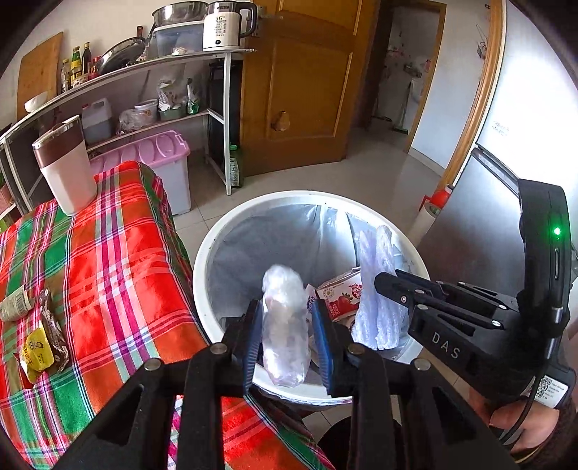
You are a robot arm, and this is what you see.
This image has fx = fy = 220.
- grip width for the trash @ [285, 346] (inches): 1
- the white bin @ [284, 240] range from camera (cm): 30
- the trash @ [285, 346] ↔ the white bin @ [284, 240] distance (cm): 21
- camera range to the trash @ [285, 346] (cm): 10
